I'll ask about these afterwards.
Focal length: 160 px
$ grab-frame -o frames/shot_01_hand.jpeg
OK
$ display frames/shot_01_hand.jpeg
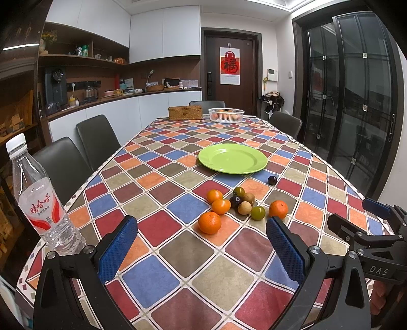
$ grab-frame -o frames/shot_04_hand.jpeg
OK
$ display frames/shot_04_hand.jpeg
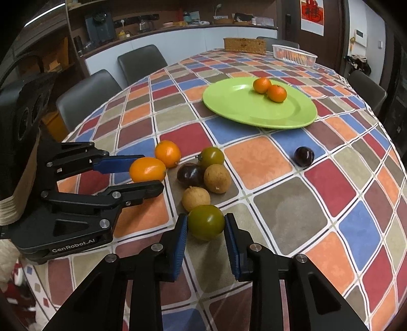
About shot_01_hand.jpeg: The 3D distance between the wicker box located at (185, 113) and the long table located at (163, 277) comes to 108.6 cm.
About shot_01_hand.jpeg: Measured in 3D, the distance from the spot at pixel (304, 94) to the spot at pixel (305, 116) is 29.8 cm.
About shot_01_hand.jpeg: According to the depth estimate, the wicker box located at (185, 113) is 109.5 cm from the camera.
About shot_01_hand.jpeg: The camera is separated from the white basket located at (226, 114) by 100.7 cm.
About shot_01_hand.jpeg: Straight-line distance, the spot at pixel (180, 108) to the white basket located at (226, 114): 33.6 cm.
